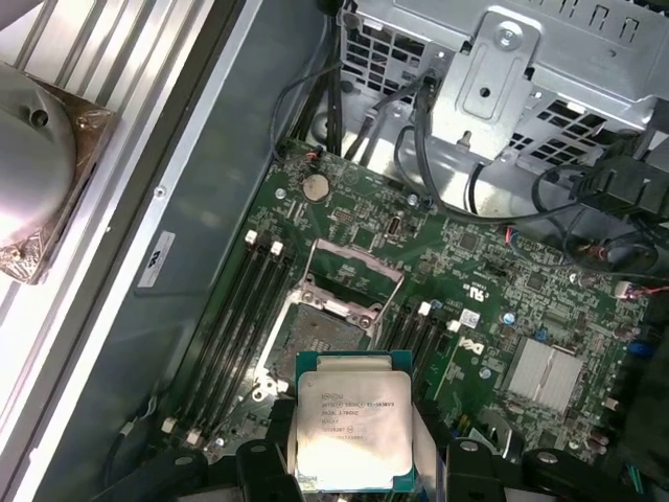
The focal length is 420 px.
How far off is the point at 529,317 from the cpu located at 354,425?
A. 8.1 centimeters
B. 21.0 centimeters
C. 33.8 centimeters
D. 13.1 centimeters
B
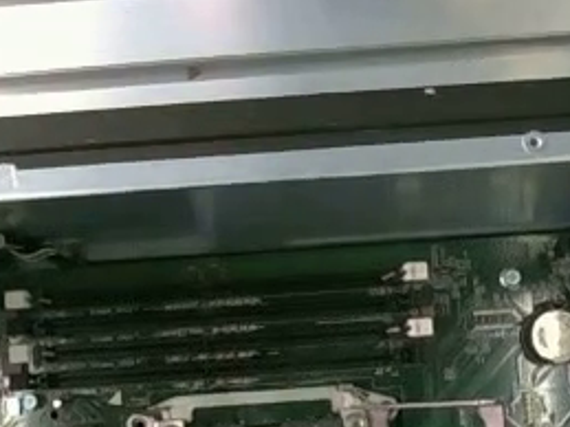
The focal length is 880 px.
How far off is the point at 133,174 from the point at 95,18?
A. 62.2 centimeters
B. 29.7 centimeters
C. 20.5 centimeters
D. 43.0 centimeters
C
